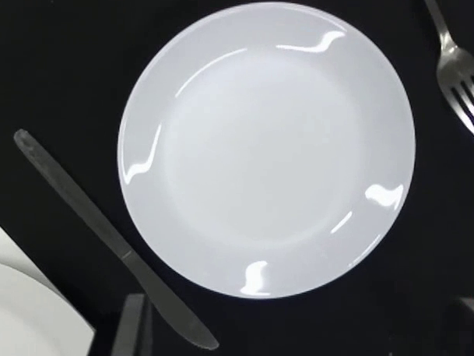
Does the plate fit in 40 cm of space side to side? Yes.
Guess how far the fork is from the lens. Give it in cm. Tell me briefly. 33.2 cm, roughly.
How far is the knife at column 124, row 250 located from the fork at column 449, row 51 (cm)? Answer in a sentence. The distance is about 25.1 cm.
